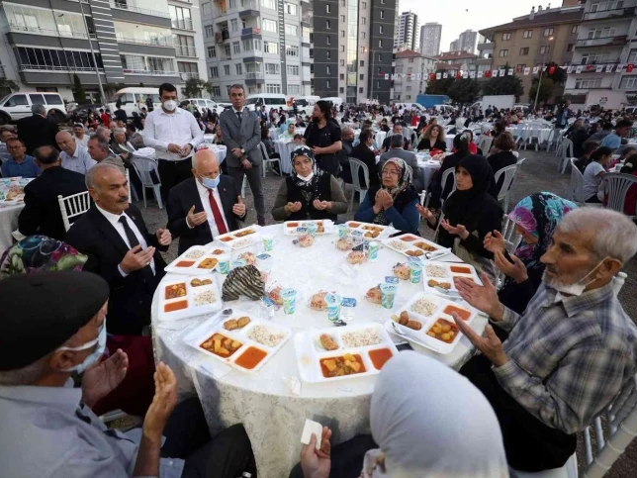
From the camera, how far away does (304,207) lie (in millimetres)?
4035

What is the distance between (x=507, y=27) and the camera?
48.6 metres

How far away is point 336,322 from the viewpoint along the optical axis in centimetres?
193

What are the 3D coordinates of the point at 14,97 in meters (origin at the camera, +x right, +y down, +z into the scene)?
(-19.91, -9.24, 19.50)

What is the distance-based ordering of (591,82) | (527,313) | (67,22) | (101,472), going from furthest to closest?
(591,82)
(67,22)
(527,313)
(101,472)

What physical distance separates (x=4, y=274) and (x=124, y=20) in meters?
38.5

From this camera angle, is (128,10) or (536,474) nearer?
(536,474)

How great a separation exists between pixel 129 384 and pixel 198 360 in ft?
2.69

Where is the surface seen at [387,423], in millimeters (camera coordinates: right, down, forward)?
(207, 557, 933)

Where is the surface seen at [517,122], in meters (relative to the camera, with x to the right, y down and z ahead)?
(10.65, -6.25, 16.70)

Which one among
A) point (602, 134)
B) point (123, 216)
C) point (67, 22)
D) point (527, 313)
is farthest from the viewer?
point (67, 22)

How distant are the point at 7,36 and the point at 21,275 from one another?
3734cm

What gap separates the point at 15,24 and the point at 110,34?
22.3 ft

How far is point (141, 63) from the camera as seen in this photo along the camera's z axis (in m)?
31.5

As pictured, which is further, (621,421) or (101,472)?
(621,421)

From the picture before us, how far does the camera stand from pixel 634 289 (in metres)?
4.41

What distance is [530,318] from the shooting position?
1776 mm

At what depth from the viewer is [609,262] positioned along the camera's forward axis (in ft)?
4.82

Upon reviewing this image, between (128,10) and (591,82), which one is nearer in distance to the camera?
(128,10)

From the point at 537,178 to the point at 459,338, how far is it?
412 inches

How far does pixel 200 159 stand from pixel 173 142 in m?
2.61

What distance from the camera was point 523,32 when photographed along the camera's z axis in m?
47.7

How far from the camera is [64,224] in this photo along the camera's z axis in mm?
3686
